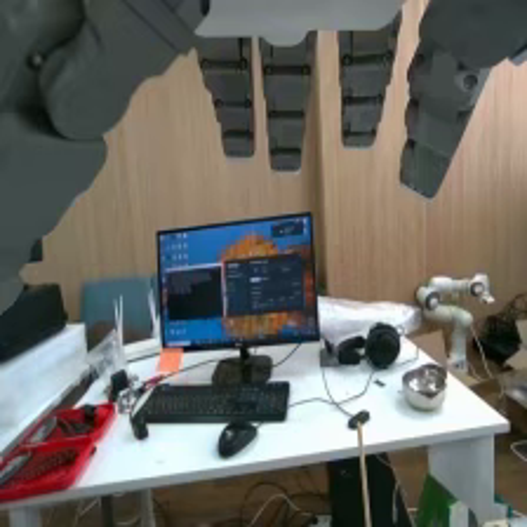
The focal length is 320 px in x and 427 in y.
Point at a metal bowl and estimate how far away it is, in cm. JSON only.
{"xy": [424, 387], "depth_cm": 84.0}
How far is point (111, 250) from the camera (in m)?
2.80
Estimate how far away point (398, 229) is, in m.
2.68
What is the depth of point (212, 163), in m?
2.80
